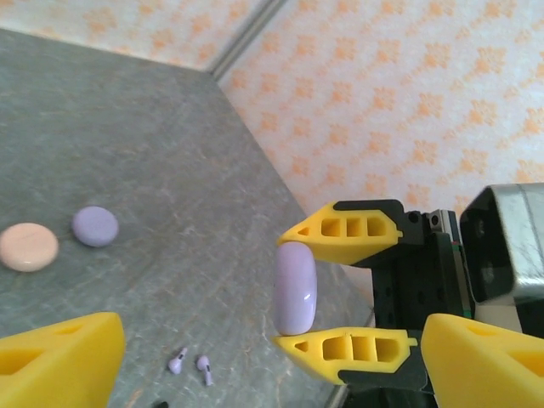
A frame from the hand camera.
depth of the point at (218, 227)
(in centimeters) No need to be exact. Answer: ~55 centimetres
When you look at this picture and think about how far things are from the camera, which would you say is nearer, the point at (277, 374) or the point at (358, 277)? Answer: the point at (277, 374)
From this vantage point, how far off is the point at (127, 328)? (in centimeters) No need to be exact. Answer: ~36 centimetres
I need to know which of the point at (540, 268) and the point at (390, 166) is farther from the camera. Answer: the point at (390, 166)
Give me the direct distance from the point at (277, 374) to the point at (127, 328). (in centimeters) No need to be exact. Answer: ~23 centimetres
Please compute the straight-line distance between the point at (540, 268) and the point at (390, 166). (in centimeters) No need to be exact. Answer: ~66 centimetres
